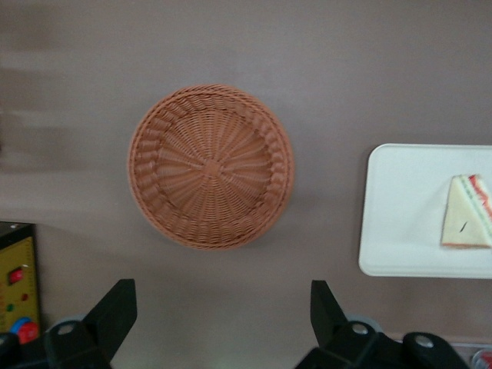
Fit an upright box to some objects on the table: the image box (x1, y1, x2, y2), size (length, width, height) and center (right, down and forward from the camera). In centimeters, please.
- brown wicker basket: [128, 85, 294, 250], [28.3, 28.2, 6.0], [-6.1, -2.8, 55.0] cm

